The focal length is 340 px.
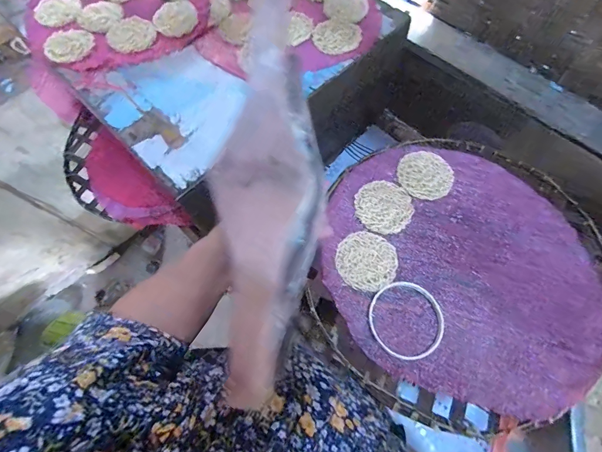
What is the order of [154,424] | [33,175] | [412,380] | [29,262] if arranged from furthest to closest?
[29,262] > [33,175] > [412,380] > [154,424]

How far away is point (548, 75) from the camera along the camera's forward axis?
0.703m

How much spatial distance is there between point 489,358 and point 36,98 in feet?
3.749

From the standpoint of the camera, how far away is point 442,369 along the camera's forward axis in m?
0.393

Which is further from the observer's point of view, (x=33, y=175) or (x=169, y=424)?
(x=33, y=175)

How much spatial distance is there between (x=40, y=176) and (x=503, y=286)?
123.8 centimetres

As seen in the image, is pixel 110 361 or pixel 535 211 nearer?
pixel 110 361

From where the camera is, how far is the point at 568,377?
14.98 inches

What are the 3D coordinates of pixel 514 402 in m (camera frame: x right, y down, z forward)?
(0.234, 0.192, 0.374)

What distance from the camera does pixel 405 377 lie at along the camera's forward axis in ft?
1.283

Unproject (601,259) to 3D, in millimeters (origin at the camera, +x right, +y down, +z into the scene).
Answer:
(391, 42, 432)

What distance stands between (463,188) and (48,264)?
144.2 centimetres

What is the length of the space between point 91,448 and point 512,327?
42.9 centimetres

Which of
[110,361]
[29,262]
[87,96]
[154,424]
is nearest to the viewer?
[154,424]

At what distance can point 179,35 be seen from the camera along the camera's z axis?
593 mm

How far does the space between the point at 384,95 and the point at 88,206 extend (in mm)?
673

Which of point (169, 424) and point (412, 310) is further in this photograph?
point (412, 310)

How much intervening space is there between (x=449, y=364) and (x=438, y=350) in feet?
0.058

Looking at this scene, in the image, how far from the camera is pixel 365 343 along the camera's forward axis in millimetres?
409

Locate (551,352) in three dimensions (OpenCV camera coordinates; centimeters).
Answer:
(29.2, 14.6, 39.5)

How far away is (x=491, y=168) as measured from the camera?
1.652ft

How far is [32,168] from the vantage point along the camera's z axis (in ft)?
3.282

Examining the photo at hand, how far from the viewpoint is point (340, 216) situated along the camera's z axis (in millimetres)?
476
